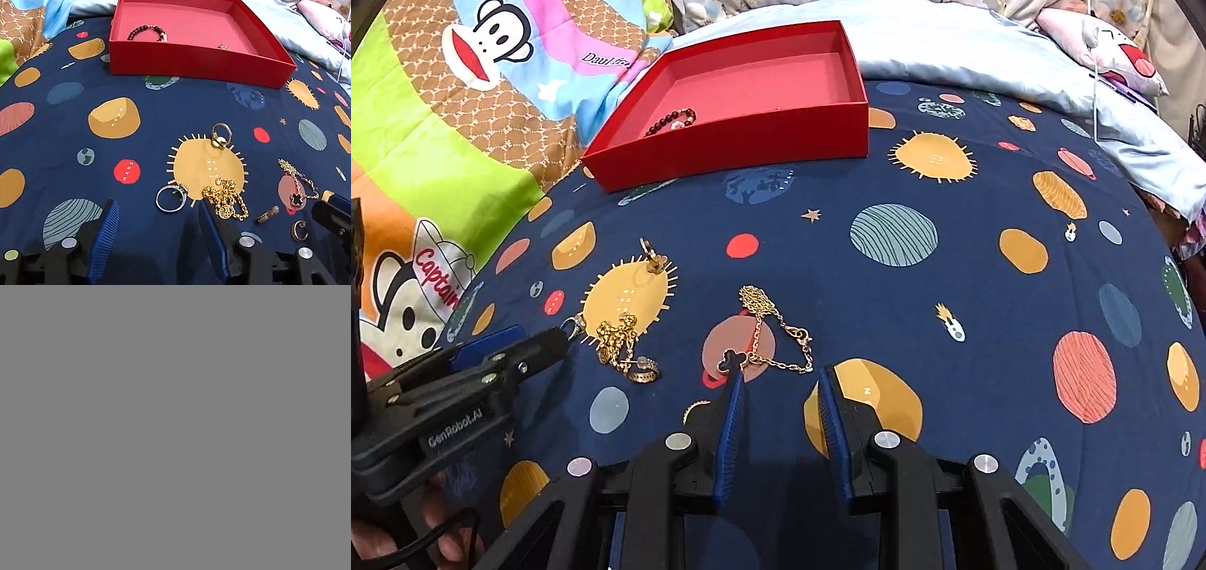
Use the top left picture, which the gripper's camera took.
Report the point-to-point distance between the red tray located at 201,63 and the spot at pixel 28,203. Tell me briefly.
218 mm or so.
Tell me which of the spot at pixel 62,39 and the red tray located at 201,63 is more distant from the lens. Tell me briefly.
Looks like the spot at pixel 62,39.
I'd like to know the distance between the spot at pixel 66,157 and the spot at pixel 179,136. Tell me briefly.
Approximately 96 mm.
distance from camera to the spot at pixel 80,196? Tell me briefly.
I'd estimate 127 mm.
